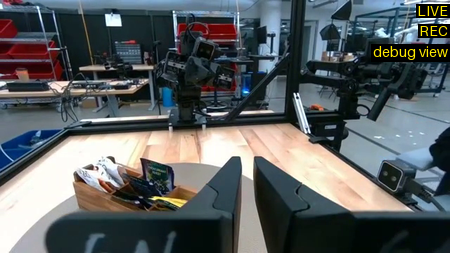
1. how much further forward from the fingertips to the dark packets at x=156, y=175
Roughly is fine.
The dark packets at x=156, y=175: 209 mm.
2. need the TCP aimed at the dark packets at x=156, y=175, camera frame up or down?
It has to go down to point at the dark packets at x=156, y=175.
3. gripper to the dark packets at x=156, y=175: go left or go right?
Left for the dark packets at x=156, y=175.
